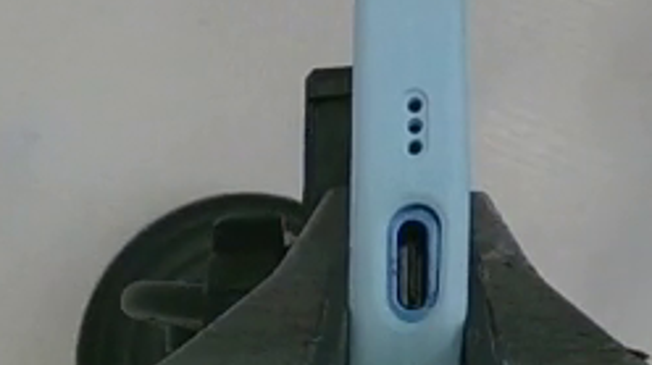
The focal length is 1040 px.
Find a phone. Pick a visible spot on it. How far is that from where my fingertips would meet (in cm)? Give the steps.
Where the fingertips would meet: at (412, 213), depth ≈ 14.9 cm
Phone: at (408, 169), depth ≈ 10.9 cm
Forward = object depth − fingertip depth = 10.9 − 14.9 = -4.0 cm
Right of the fingertips ≈ 0.0 cm
Down from the fingertips ≈ -0.9 cm
Straight-line distance = √(forward² + right² + down²) = √((-4.0)² + 0.0² + (-0.9)²) = 4.1 cm
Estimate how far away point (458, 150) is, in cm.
11.0
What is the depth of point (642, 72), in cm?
41.0
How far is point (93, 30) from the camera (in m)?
0.408
